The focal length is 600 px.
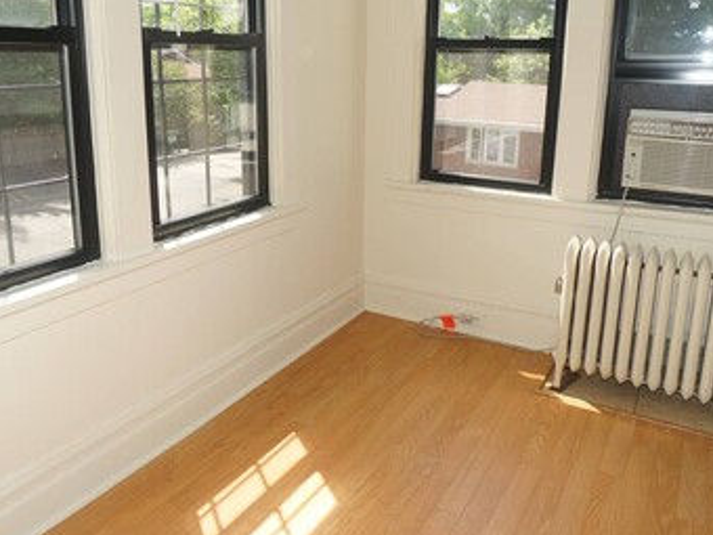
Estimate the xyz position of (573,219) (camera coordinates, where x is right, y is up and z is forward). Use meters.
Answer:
(1.08, 0.25, 3.03)

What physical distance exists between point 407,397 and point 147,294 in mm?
1290

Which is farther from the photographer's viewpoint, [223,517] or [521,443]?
[521,443]

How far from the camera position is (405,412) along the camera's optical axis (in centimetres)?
278

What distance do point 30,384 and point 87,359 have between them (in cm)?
20

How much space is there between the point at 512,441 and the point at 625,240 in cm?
114

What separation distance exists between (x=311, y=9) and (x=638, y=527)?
249 cm

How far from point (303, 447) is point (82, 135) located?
57.5 inches

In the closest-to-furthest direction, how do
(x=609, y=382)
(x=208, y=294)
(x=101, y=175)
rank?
(x=101, y=175) → (x=208, y=294) → (x=609, y=382)

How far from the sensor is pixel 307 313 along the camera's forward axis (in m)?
3.27

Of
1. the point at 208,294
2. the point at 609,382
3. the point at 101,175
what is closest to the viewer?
the point at 101,175

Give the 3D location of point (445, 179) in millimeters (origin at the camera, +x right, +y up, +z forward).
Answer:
(507, 516, 3437)

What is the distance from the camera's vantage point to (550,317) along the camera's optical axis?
324cm

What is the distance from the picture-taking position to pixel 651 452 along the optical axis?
254cm

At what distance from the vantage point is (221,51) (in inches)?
96.1

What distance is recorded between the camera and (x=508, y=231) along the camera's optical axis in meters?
3.24

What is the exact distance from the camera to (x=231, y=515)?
215cm

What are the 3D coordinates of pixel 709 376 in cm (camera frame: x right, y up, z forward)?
(147, -44, 261)

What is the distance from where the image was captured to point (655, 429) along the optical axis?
2.69 m

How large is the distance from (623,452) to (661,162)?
131 cm

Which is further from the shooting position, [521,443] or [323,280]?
[323,280]

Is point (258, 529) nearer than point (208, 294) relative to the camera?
Yes

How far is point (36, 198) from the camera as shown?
1907 mm
